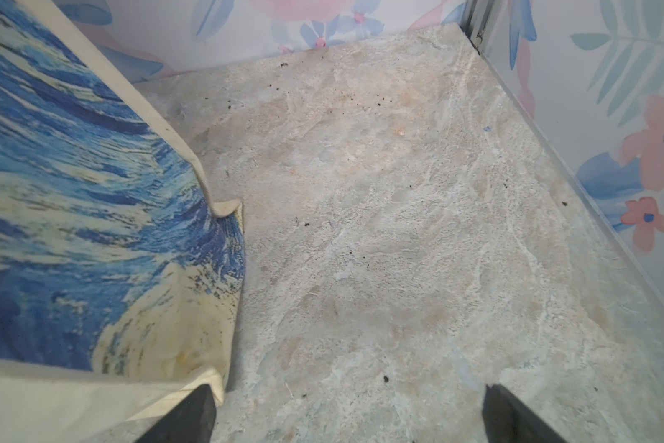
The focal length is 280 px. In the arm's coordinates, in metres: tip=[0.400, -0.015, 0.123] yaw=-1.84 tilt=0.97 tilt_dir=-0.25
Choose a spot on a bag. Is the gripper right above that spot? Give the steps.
Bag: at (58, 206)
Where the gripper would land: (359, 405)
Gap right in the image ≈ -0.126 m
Gap up in the image ≈ 0.066 m
Image right, in the arm's axes = (cos(yaw), sin(yaw)) = (cos(-1.84), sin(-1.84)) = (-0.266, -0.964)
Image up, in the arm's axes = (-sin(yaw), cos(yaw)) = (0.964, -0.266)
Move = gap right × image right + gap up × image up = -0.126 × (-0.266, -0.964) + 0.066 × (0.964, -0.266) = (0.097, 0.104) m
New position = tip + move = (0.400, -0.015) + (0.097, 0.104) = (0.497, 0.089) m
Length of the move = √(0.097² + 0.104²) = 0.142 m
Lined up (within 0.02 m)? 0.142 ≥ 0.02, so no
